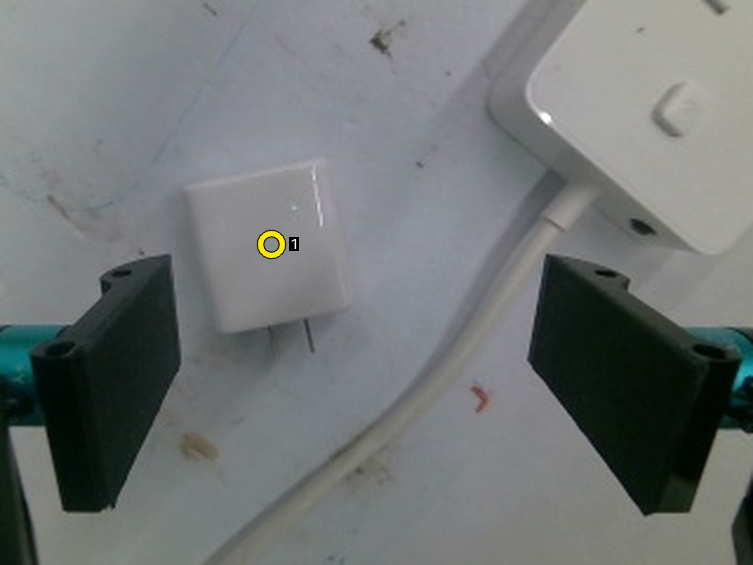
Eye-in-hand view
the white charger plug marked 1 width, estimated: 0.046 m.
